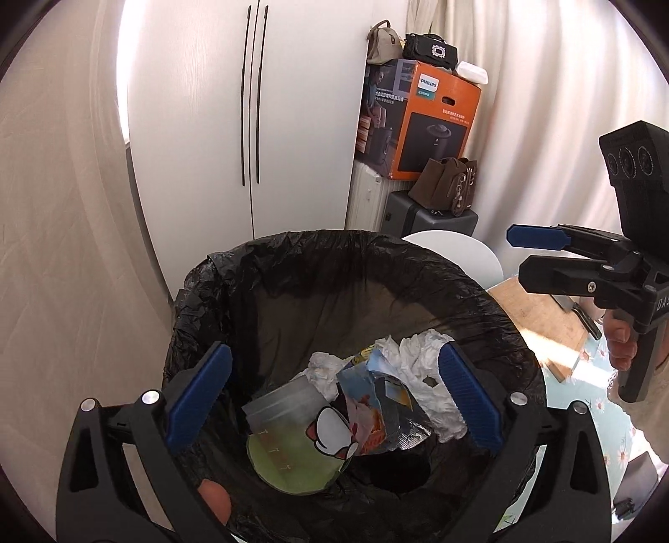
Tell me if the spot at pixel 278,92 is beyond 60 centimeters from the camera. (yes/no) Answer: Yes
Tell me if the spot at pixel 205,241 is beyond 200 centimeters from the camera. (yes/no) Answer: No
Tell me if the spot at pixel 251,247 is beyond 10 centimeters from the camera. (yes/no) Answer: Yes
